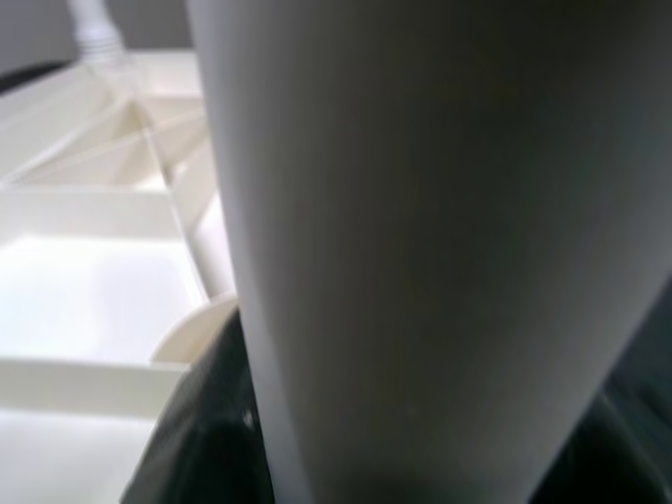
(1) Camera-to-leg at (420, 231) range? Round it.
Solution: Estimated at 5 cm.
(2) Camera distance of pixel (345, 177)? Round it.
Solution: Estimated at 5 cm.
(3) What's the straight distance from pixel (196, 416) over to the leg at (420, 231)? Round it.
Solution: The distance is about 4 cm.
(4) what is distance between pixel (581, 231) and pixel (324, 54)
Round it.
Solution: Approximately 3 cm.
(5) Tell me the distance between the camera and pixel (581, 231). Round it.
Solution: That's 5 cm.
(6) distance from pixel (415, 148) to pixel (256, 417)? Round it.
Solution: Just about 4 cm.
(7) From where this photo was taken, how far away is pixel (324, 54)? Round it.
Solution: I'd estimate 4 cm.
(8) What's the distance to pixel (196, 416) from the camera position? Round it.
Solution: Pixel (196, 416) sits about 6 cm away.
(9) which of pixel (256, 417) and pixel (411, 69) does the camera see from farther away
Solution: Pixel (256, 417) is further away.
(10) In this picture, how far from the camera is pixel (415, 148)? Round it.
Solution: It's 4 cm away.
